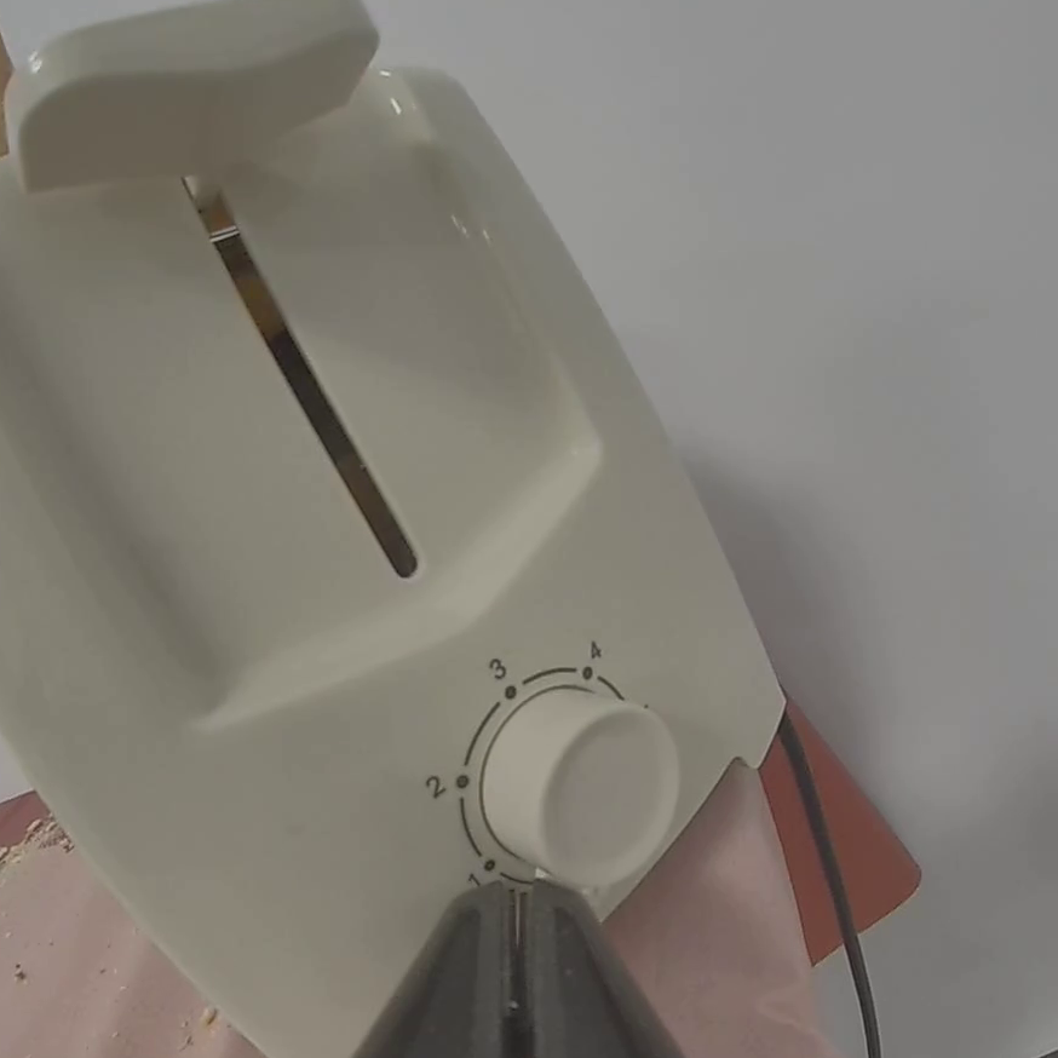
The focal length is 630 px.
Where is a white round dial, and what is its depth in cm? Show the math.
Location: (571, 785)
Endpoints: (540, 876), (614, 695)
Apparent size = sqrt((614 - 540)**2 + (876 - 695)**2) = 196 px
Physical size ~ 2.7 cm
Depth = focal length * physical size / apparent size = 630 * 2.7 / 196 = 8.7 cm
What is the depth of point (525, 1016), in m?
0.065
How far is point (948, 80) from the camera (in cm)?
19.1
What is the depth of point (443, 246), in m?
0.098
